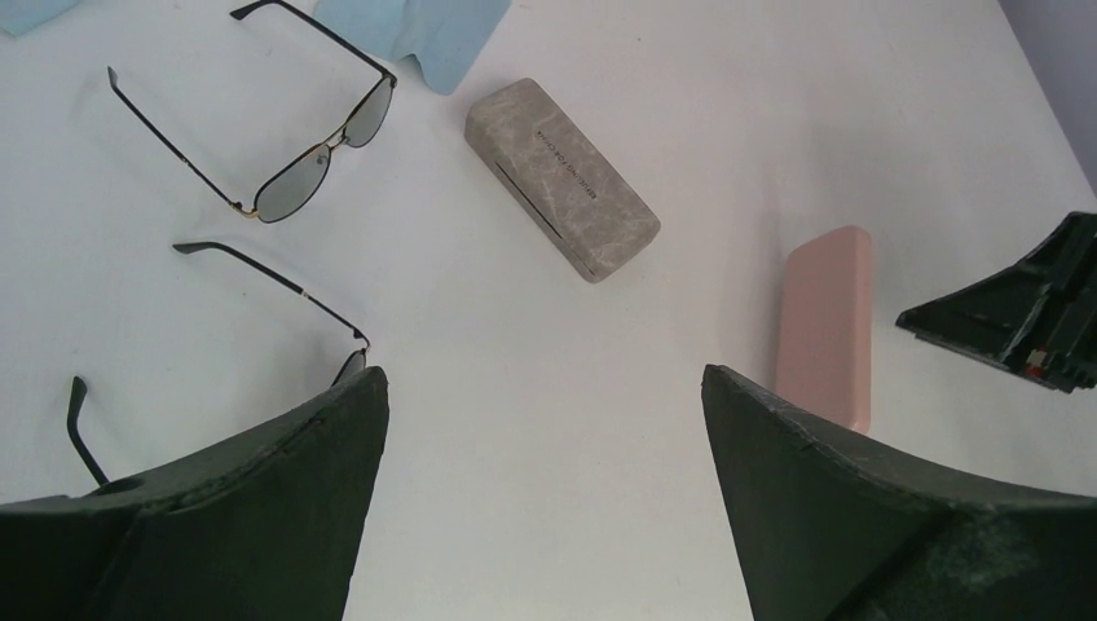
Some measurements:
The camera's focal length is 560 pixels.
Determine the physical width of the grey case seen at (x=591, y=214). Answer in millimetres. Just the number.

71

I'd like the real length of the grey case seen at (x=591, y=214), please. Answer in millimetres. Just the number.

158

Please estimate how far the light blue cloth seen at (x=440, y=31) lies from the pink case seen at (x=824, y=339). Answer in millimetres. Just the number.

387

Which is nearer to us in this shot, the pink case seen at (x=824, y=339) or the light blue cloth seen at (x=440, y=31)?

pink case

How far is the grey case seen at (x=591, y=214) from where the picture was taken? Answer in millimetres. Just the number.

401

